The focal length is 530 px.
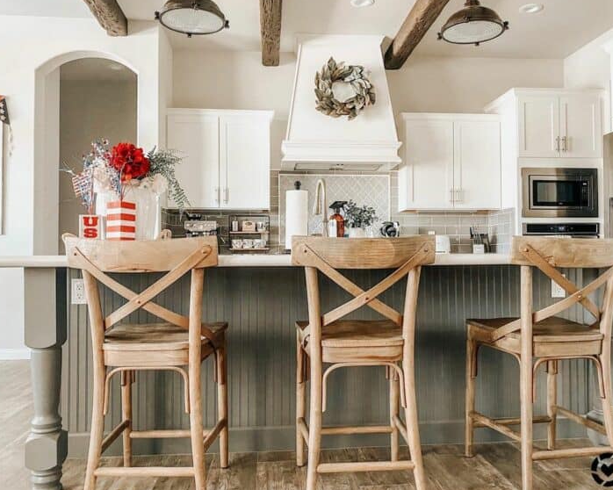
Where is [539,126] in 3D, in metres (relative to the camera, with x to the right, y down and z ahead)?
(1.99, -1.01, 4.49)

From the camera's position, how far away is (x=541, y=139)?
14.7 ft

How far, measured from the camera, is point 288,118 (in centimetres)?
486

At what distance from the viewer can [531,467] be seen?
2.05m

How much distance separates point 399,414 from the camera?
2422 mm

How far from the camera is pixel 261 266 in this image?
7.47ft

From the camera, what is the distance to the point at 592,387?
257 centimetres

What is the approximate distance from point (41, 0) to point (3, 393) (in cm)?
286

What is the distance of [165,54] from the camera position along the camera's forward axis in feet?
15.0

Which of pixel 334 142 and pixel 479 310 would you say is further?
pixel 334 142

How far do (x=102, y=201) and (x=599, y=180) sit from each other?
4100 millimetres

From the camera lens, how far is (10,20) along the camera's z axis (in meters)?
4.30

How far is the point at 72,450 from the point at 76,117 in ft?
15.5

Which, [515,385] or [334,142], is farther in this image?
[334,142]

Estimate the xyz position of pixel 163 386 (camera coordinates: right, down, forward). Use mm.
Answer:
(-656, 652, 2454)

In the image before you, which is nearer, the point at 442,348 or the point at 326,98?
the point at 442,348

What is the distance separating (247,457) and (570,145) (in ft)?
12.3

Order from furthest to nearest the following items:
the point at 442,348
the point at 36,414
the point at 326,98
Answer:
the point at 326,98
the point at 442,348
the point at 36,414

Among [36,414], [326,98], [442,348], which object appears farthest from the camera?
[326,98]

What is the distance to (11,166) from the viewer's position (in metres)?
4.37

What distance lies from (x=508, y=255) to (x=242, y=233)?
301 cm

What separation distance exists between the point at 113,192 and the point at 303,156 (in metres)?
2.32

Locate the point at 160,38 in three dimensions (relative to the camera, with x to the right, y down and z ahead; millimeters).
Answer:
(-1202, -1702, 4385)
